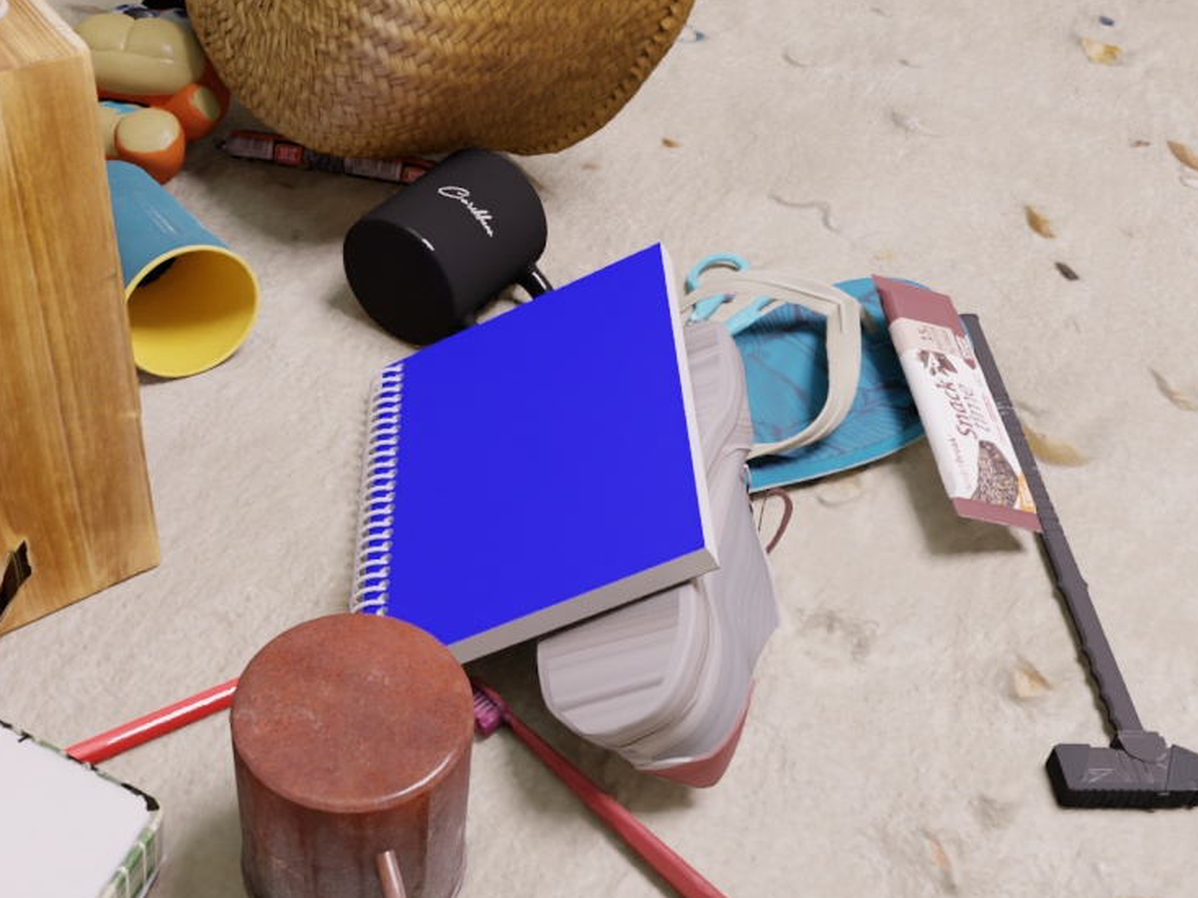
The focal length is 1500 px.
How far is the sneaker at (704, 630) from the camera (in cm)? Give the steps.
Edges: (733, 342), (556, 720)
Physical size parallel to the image plane ≈ 18.8 cm
Size in pixels = sqrt((733 - 556)^2 + (720 - 342)^2) = 417 px
Distance = focal length * physical size / size in pixels = 1500 * 18.8 / 417 = 67.6 cm
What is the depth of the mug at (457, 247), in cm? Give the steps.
Edges: (350, 290), (541, 201)
Physical size parallel to the image plane ≈ 11.6 cm
Size in pixels = sqrt((541 - 350)^2 + (290 - 201)^2) = 211 px
Distance = focal length * physical size / size in pixels = 1500 * 11.6 / 211 = 82.5 cm
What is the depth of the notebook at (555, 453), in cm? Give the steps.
Edges: (353, 575), (701, 444)
Physical size parallel to the image plane ≈ 17.1 cm
Size in pixels = sqrt((701 - 353)^2 + (575 - 444)^2) = 372 px
Distance = focal length * physical size / size in pixels = 1500 * 17.1 / 372 = 69.0 cm
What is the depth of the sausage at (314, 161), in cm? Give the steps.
Edges: (222, 140), (423, 175)
Physical size parallel to the image plane ≈ 12.7 cm
Size in pixels = sqrt((423 - 222)^2 + (175 - 140)^2) = 204 px
Distance = focal length * physical size / size in pixels = 1500 * 12.7 / 204 = 93.4 cm
